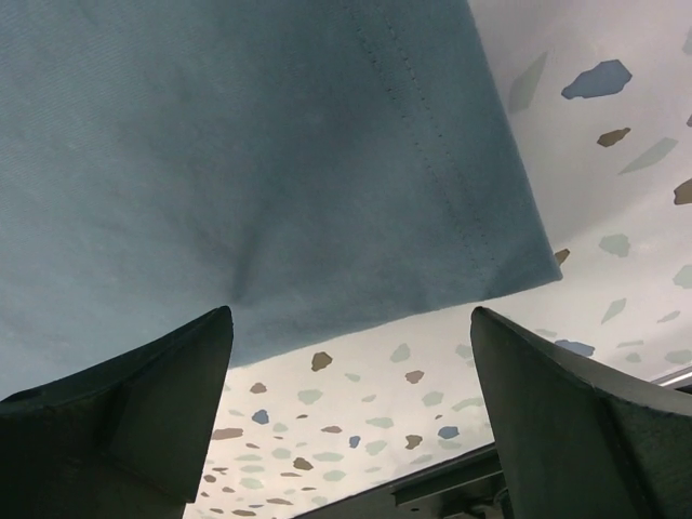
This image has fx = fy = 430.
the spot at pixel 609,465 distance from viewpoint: 6.9 cm.
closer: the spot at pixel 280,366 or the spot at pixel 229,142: The spot at pixel 229,142.
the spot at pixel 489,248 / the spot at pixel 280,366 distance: 10.5 cm.
